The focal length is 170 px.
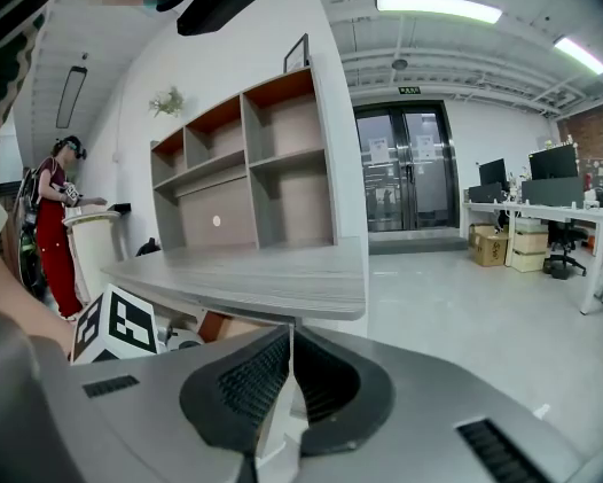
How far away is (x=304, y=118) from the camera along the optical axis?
1.820 ft

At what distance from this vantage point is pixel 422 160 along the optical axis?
263.5 cm

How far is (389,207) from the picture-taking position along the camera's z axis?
298.5 cm

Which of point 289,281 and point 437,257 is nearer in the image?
point 289,281

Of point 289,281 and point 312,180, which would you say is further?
point 312,180

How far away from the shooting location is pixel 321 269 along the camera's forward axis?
30.1 centimetres

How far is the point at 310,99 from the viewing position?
53.1cm

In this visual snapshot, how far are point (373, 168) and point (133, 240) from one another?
3.555m

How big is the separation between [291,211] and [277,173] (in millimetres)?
155

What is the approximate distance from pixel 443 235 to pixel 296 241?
335.1 cm

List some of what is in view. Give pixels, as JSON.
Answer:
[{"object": "small green sign", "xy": [410, 88]}]

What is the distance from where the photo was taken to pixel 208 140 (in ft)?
2.267

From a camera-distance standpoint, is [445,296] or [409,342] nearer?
[409,342]

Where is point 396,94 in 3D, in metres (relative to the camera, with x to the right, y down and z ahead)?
(1.652, -2.488, 2.212)

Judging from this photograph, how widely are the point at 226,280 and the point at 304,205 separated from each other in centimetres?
42.4

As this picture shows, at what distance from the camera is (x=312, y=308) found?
0.588 ft

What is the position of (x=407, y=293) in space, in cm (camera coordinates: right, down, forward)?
(116.4, 56.7, 171.0)

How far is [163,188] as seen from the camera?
0.733 metres
